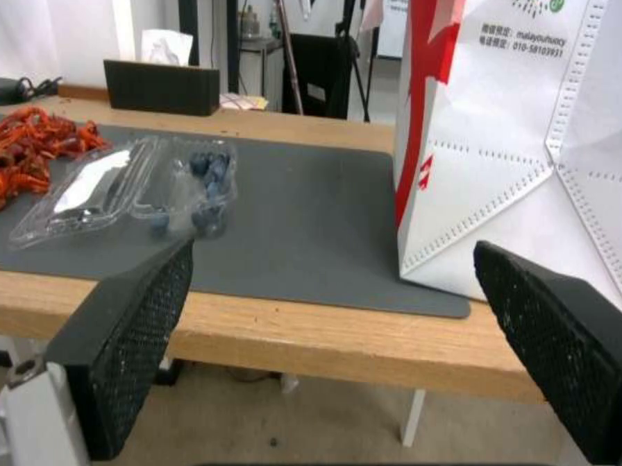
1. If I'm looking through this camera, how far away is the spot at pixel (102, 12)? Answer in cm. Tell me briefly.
The camera is separated from the spot at pixel (102, 12) by 76 cm.
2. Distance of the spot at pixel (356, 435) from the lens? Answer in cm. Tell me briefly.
The depth of the spot at pixel (356, 435) is 113 cm.
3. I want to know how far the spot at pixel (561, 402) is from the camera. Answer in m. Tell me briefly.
The camera sees the spot at pixel (561, 402) at a depth of 0.08 m.
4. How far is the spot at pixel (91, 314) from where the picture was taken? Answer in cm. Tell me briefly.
The distance from the camera to the spot at pixel (91, 314) is 8 cm.
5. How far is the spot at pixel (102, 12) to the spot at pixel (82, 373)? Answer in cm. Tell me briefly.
The distance from the spot at pixel (102, 12) to the spot at pixel (82, 373) is 91 cm.
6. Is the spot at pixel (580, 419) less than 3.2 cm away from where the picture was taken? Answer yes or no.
No.
